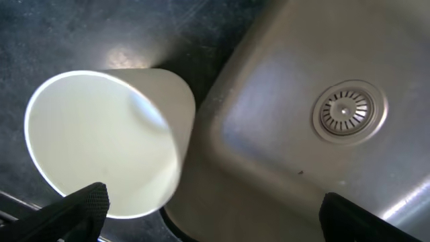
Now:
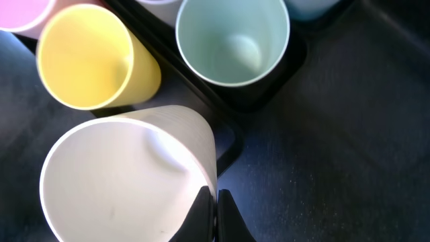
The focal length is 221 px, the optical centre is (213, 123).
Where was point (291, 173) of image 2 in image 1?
out of view
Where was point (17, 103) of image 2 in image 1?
out of view
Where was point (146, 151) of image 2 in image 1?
moved
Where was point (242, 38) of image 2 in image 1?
out of view
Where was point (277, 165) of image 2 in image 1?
out of view
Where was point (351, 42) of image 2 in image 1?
out of view
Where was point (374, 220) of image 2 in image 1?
out of view
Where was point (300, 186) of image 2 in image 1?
out of view
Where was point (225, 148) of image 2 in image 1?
out of view
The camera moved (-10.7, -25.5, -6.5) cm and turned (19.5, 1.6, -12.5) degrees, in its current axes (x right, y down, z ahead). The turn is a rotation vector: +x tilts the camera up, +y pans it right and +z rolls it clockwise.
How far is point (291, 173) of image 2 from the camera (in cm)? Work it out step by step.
Match in image 1: out of view, so can't triangulate
Depth by eye ≈ 23.1 cm
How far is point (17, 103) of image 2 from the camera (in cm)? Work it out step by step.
Match in image 1: out of view, so can't triangulate
Depth by eye ≈ 26.3 cm
